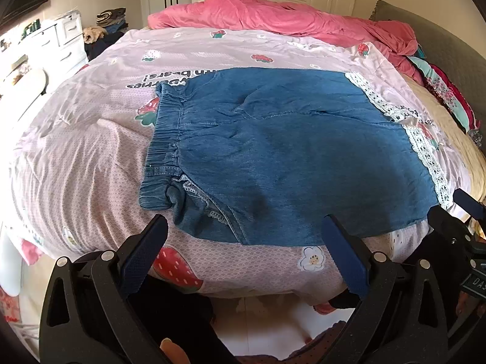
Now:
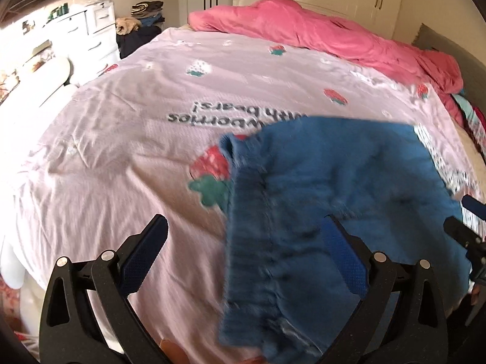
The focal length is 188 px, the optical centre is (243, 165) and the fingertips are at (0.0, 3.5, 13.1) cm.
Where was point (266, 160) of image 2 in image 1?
[187, 95]
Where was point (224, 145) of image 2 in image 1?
[158, 89]
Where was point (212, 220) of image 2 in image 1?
[147, 130]
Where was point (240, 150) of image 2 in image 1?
[165, 87]
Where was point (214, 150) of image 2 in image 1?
[156, 100]
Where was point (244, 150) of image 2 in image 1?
[169, 88]
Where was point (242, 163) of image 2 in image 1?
[165, 94]
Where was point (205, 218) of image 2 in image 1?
[142, 129]
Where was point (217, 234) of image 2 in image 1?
[149, 137]
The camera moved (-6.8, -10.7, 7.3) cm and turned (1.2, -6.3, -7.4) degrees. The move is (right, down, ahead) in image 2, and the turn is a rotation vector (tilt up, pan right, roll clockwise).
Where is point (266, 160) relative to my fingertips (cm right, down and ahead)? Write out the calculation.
In image 1: (187, 95)
Lens distortion: too large to triangulate
Depth: about 20.7 cm
Right of the camera = (x - centre x) * depth / focal length = (266 - 243) * 20.7 / 188 = 2.5 cm
Down from the camera = (y - centre y) * depth / focal length = (160 - 165) * 20.7 / 188 = -0.6 cm
From the fingertips = (right, down, depth) - fingertips = (2.5, -0.6, 20.7) - (0.0, 3.5, 13.1) = (2.5, -4.1, 7.6) cm
Between the fingers? no
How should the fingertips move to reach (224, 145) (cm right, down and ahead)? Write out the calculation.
In image 1: (158, 89)
Lens distortion: too large to triangulate
Depth: about 20.0 cm
Right of the camera = (x - centre x) * depth / focal length = (224 - 243) * 20.0 / 188 = -2.0 cm
Down from the camera = (y - centre y) * depth / focal length = (145 - 165) * 20.0 / 188 = -2.1 cm
From the fingertips = (right, down, depth) - fingertips = (-2.0, -2.1, 20.0) - (0.0, 3.5, 13.1) = (-2.0, -5.6, 6.9) cm
Between the fingers? no
